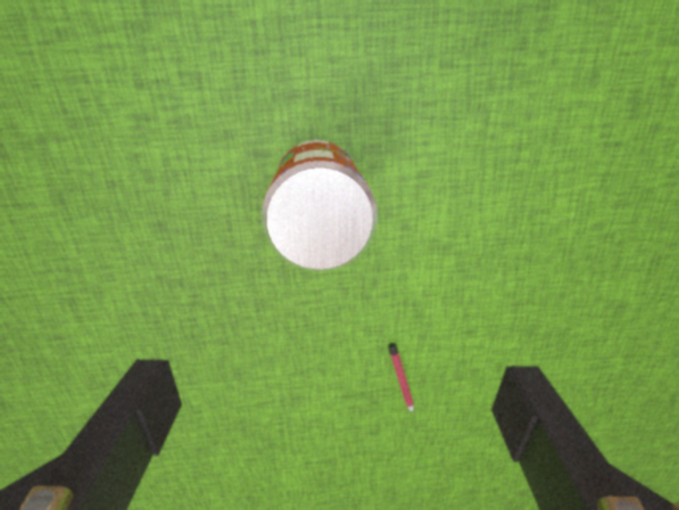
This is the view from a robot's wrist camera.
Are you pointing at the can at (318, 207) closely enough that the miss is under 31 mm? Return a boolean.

true

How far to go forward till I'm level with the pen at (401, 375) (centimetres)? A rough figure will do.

approx. 22 cm

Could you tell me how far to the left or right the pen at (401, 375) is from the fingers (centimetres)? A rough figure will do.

7 cm to the right

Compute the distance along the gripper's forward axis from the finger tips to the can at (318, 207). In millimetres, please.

approx. 134 mm

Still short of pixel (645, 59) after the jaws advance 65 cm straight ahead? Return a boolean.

false

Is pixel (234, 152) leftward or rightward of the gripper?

left

